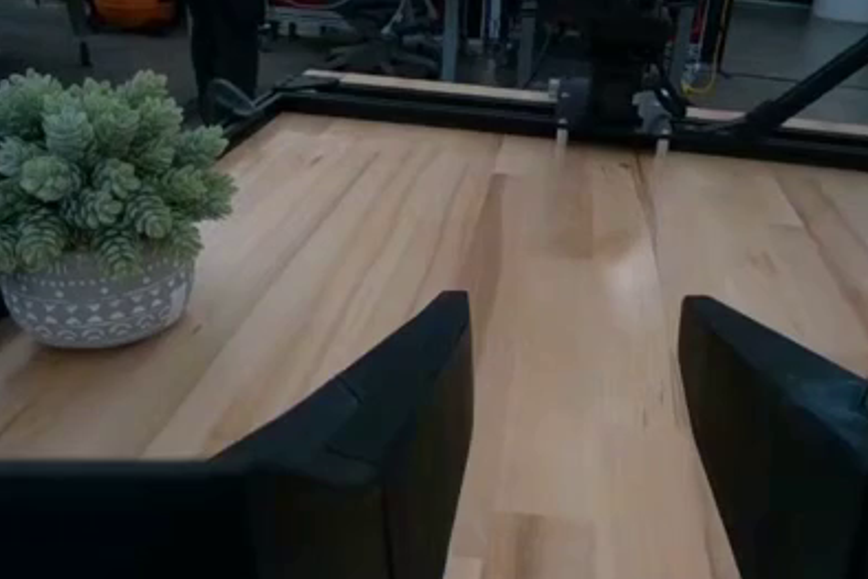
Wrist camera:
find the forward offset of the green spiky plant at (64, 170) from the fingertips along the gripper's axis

21.7 cm

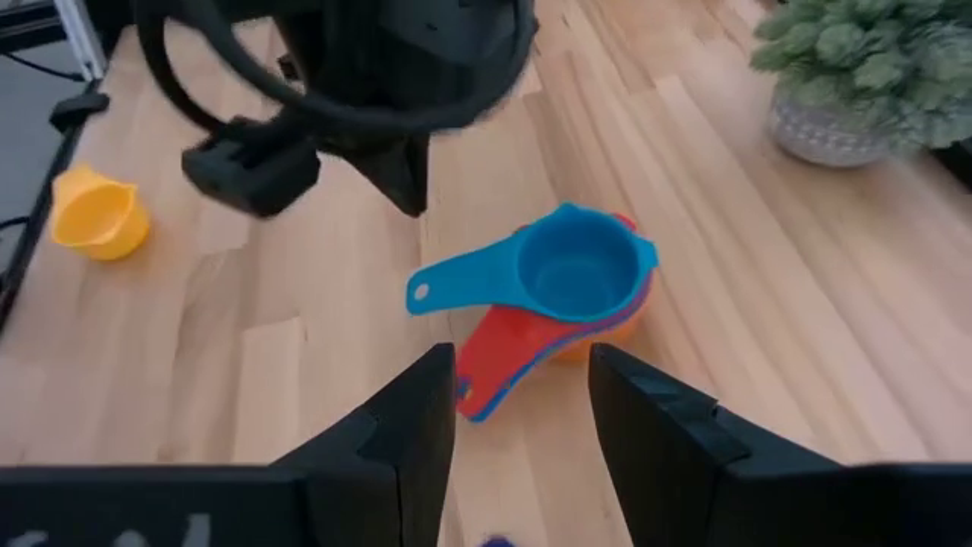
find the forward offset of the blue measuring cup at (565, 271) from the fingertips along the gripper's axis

19.0 cm

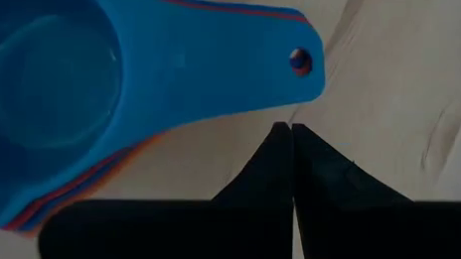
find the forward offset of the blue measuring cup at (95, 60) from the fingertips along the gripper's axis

2.5 cm

